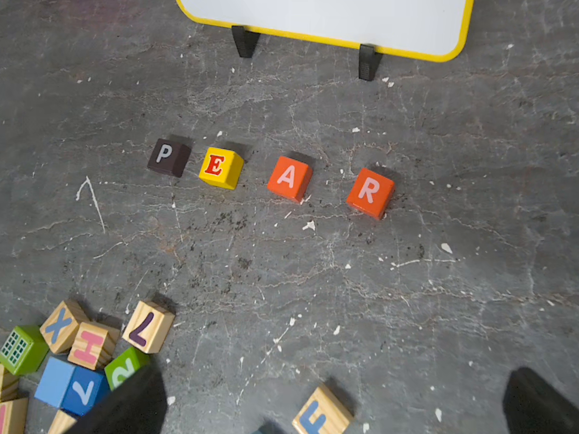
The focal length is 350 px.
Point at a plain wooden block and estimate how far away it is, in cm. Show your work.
Pixel: (150, 323)
Opposite edges: (130, 319), (166, 336)
Apparent span = √((166 - 130)² + (336 - 319)²) = 40 px
True span ≈ 3.3 cm
Distance from the camera = focal length · true span / apparent span = 350 · 3.3 / 40 = 28.9 cm
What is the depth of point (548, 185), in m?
0.27
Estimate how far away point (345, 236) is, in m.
0.29
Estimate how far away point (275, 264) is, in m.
0.30
